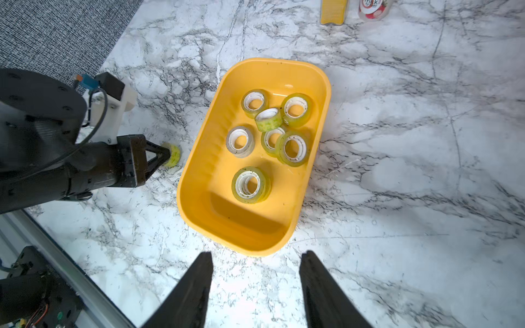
To line the gripper up with the yellow box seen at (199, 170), it needs to move 89 millimeters to the left.
The yellow box lies ahead of the gripper tips, along the gripper axis, by 180 millimeters.
